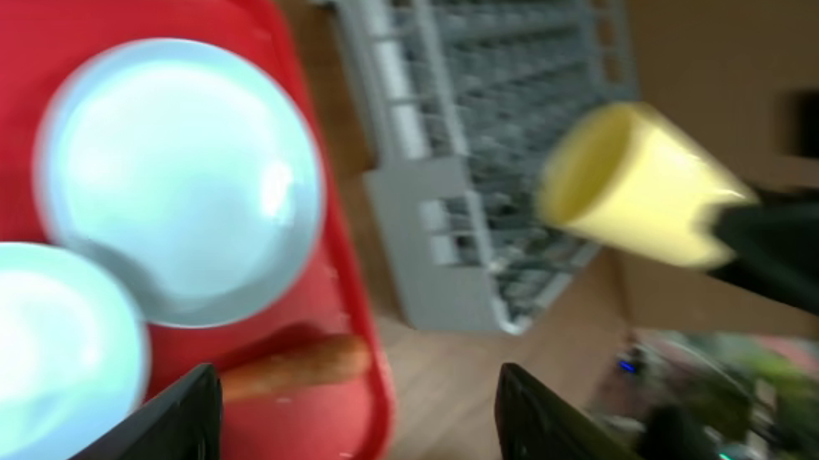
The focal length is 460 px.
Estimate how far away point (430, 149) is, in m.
0.382
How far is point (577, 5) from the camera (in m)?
0.656
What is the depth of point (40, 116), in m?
0.256
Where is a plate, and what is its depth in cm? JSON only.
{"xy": [180, 195], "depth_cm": 30.5}
